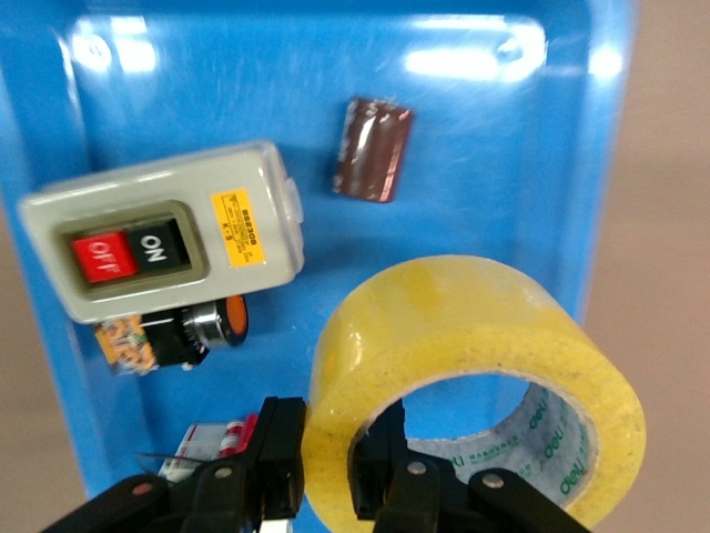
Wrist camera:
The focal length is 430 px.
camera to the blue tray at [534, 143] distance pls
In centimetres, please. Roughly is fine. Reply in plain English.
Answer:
Seen from the camera, the blue tray at [534, 143] lies at a depth of 21 cm.
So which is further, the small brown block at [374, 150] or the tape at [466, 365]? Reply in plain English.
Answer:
Of the two, the small brown block at [374, 150] and the tape at [466, 365], the farther is the small brown block.
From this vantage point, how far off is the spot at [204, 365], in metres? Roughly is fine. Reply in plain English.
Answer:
Seen from the camera, the spot at [204, 365] lies at a depth of 0.25 m.
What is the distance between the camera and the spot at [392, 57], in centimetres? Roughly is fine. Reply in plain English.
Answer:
From the lens, the spot at [392, 57] is about 20 cm away.
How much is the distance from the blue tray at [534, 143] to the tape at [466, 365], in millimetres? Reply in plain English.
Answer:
The estimated distance from the tape at [466, 365] to the blue tray at [534, 143] is 143 mm.
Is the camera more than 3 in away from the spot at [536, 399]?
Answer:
Yes
